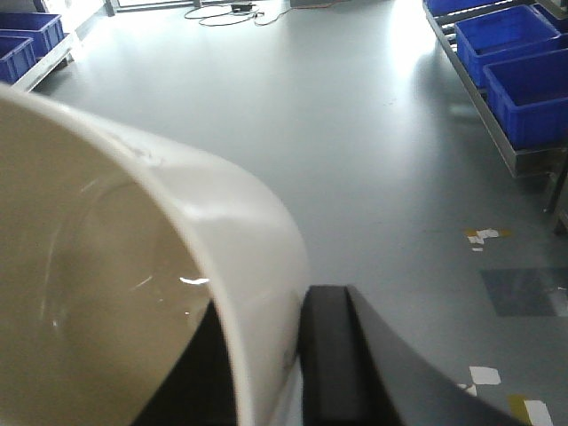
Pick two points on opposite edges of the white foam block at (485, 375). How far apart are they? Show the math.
Real size ≈ 6.8 cm
Endpoints: (471, 375), (499, 375)
Size in the image = 499 − 471 = 28 px
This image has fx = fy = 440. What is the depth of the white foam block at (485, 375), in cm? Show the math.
Depth = focal length × real size / size in the image = 440 × 6.8 / 28 = 106.9 cm
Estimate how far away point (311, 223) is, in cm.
161.5
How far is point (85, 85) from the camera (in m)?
2.782
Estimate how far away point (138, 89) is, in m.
2.661
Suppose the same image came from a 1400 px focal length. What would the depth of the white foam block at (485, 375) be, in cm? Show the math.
Depth = focal length × real size / size in the image = 1400 × 6.8 / 28 = 340.0 cm
